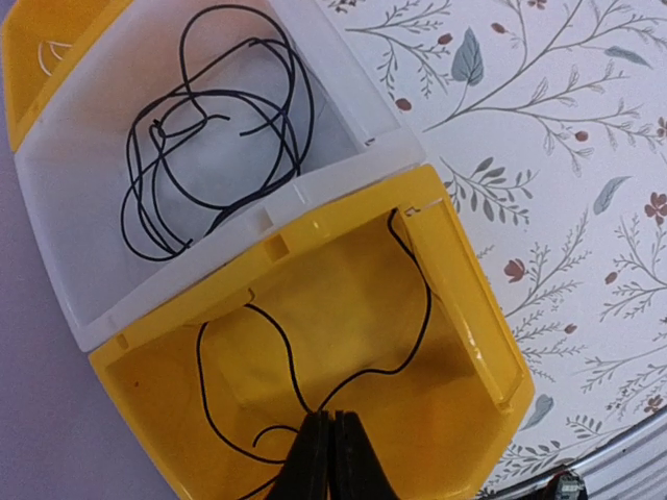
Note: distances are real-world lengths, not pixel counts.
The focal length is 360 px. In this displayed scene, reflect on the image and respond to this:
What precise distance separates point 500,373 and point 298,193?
111mm

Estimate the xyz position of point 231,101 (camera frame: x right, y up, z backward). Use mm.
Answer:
(-55, 81, -184)

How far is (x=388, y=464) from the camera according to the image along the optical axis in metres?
0.137

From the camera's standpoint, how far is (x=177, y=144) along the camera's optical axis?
194 millimetres

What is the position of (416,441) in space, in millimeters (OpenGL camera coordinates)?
(39, -89, -141)

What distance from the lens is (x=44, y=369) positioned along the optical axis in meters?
0.205

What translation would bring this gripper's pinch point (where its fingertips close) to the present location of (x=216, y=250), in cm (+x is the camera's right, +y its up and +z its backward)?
(-3.8, 5.0, -2.1)

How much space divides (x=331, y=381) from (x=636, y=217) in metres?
0.198

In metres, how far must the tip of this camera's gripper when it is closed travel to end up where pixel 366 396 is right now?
0.099

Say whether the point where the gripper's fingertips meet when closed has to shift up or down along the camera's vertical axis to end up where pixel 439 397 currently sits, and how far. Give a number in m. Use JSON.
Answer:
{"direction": "down", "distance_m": 0.025}

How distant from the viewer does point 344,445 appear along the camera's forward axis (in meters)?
0.073

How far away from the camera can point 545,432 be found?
171 millimetres

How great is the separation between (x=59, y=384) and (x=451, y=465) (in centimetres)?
28.1

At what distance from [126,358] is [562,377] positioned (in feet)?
0.770

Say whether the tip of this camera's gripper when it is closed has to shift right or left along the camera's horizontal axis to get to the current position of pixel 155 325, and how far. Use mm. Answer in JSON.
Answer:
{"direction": "left", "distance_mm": 69}

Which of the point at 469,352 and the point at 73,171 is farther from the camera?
the point at 73,171

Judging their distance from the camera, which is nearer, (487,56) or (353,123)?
(353,123)

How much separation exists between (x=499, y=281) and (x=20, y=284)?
345mm

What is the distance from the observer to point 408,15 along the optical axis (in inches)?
6.31

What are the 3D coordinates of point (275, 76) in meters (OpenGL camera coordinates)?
(-0.029, 0.091, -0.176)

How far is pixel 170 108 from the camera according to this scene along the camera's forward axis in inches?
7.21

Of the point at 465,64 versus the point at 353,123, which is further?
the point at 465,64

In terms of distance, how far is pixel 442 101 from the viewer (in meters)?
0.163

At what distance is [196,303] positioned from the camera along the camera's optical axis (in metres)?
0.120

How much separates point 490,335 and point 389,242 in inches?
2.69
